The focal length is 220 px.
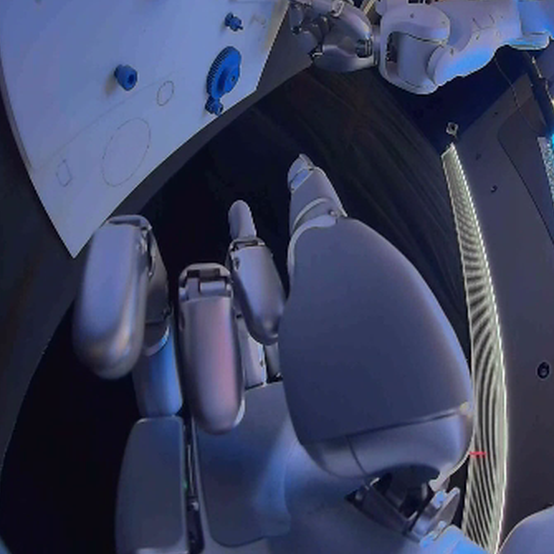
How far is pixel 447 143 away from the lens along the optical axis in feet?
7.47

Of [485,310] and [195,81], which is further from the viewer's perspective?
[485,310]

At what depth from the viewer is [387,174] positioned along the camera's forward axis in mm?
1290

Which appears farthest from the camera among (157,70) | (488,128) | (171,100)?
(488,128)

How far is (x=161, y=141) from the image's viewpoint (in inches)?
9.20

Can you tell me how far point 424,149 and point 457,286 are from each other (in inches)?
55.65

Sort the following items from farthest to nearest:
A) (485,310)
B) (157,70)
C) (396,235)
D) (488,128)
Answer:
1. (488,128)
2. (485,310)
3. (396,235)
4. (157,70)

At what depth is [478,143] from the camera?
1867mm

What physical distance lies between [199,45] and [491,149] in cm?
321.0

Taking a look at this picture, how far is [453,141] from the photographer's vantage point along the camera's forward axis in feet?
7.31

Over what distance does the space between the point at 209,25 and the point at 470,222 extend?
275.4 cm

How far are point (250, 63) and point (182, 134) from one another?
153mm

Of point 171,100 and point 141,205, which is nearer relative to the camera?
point 171,100

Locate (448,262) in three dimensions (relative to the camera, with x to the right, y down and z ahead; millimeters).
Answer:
(1439, -71, 1510)

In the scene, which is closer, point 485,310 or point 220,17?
point 220,17

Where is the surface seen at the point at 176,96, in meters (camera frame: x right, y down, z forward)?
(-0.120, -0.159, 0.206)

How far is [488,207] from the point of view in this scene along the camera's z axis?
1.63m

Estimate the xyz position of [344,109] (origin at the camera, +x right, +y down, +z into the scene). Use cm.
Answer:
(43.2, -88.1, 124.4)

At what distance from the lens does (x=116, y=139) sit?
0.545 feet

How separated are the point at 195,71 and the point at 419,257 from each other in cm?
143.1

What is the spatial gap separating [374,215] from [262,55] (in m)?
0.94

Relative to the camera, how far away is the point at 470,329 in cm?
143.1

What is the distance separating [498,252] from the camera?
4.729ft
